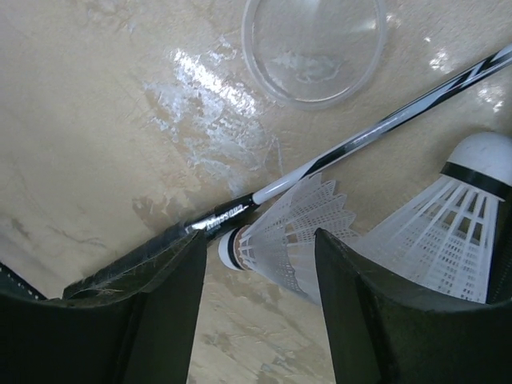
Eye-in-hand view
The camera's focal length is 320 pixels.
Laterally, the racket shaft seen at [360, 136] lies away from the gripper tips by 5 centimetres to the right.
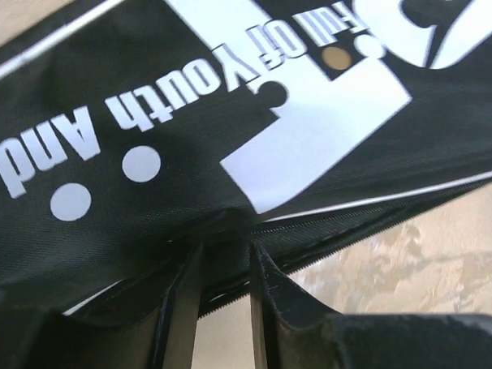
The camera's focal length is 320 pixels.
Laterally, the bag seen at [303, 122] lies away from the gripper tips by 4 centimetres to the right.
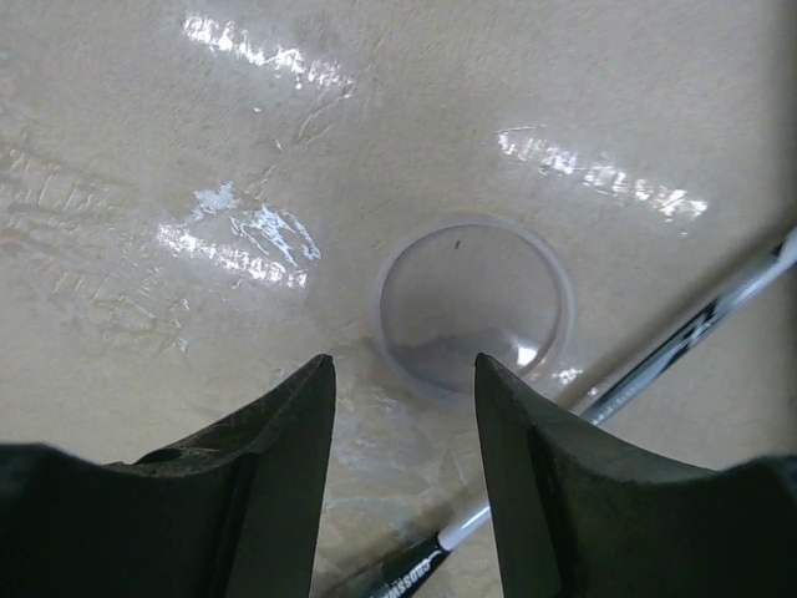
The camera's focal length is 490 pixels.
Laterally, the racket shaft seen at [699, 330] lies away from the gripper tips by 9 centimetres to the right.
